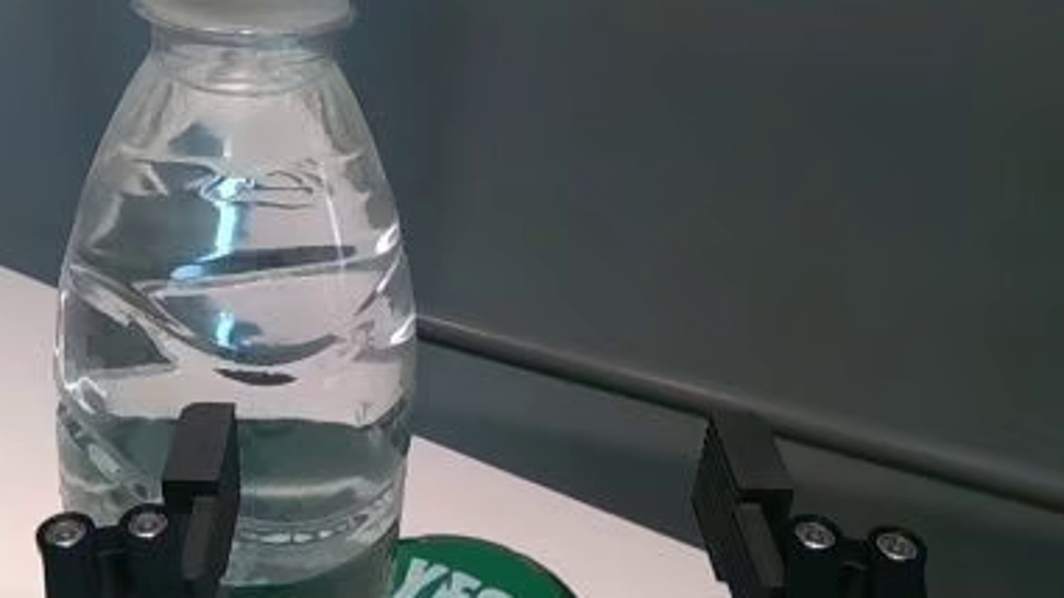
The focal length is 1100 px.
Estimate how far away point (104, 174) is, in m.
0.167
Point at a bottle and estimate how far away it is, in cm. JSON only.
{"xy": [233, 269], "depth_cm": 15.8}
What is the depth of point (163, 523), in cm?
14.5
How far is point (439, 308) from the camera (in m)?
0.975
